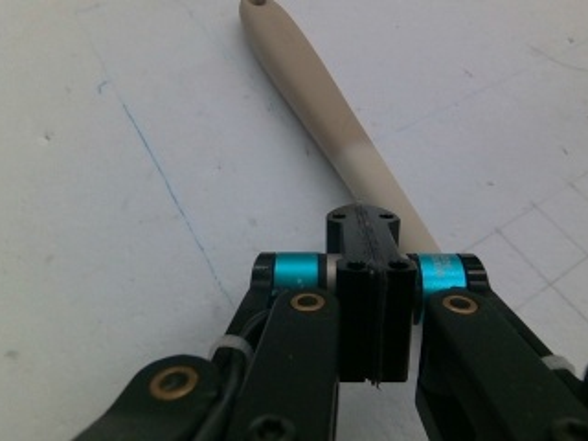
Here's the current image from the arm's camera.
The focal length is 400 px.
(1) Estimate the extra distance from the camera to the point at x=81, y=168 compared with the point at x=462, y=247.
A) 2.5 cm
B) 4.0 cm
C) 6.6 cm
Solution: A)
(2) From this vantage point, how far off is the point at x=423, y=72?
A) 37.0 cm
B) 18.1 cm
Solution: B)
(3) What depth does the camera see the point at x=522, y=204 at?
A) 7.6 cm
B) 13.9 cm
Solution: B)
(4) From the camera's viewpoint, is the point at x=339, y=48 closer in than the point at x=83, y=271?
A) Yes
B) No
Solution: B)
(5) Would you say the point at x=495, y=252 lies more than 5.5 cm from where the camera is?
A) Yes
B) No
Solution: A)
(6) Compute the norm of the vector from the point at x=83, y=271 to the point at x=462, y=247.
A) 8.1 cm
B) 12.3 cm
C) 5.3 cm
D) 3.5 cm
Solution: B)
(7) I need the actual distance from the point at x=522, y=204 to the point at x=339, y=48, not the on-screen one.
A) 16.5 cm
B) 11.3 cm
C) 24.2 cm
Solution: B)
